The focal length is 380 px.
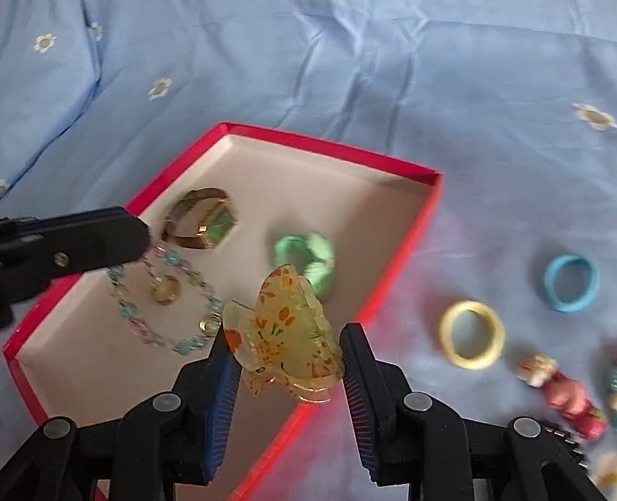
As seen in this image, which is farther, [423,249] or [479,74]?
[479,74]

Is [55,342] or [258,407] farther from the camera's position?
[55,342]

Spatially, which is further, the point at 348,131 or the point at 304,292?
the point at 348,131

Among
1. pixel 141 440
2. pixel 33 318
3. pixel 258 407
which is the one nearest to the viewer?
pixel 141 440

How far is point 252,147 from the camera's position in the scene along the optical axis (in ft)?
1.073

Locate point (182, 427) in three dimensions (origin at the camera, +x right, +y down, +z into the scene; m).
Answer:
(-0.028, 0.040, 0.074)

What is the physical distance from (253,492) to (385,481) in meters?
0.120

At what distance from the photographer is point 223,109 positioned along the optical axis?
0.440 metres

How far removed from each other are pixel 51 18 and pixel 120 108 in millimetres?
329

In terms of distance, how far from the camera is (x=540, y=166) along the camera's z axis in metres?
0.234

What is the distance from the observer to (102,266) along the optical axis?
0.402 ft

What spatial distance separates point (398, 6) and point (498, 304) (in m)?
0.351

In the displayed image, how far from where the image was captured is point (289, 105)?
41.1 cm

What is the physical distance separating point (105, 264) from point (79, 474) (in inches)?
3.23

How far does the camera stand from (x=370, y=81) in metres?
0.377

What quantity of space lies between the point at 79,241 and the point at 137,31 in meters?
0.620

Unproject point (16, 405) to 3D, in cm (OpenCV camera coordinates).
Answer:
(-24.0, 13.4, 22.1)

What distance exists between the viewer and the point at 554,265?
0.638ft

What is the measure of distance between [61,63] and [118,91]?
171 mm

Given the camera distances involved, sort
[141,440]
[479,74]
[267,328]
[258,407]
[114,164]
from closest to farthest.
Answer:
[141,440]
[267,328]
[258,407]
[479,74]
[114,164]

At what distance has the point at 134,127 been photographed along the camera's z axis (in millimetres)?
473

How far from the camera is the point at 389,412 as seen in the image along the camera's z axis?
0.079 meters

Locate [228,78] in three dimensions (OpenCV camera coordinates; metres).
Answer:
(-0.107, -0.236, 0.466)
